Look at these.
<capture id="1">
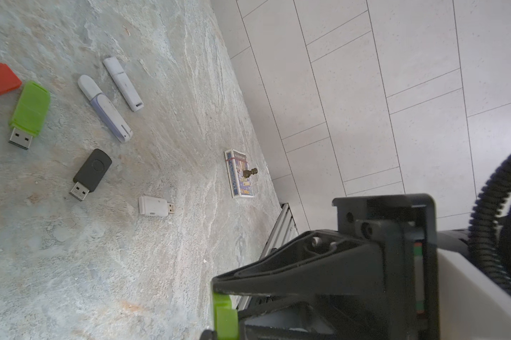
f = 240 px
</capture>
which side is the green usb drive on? left
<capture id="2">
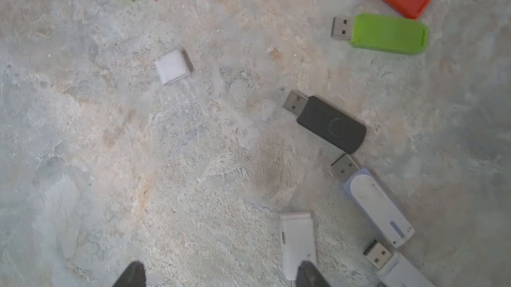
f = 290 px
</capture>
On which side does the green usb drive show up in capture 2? right
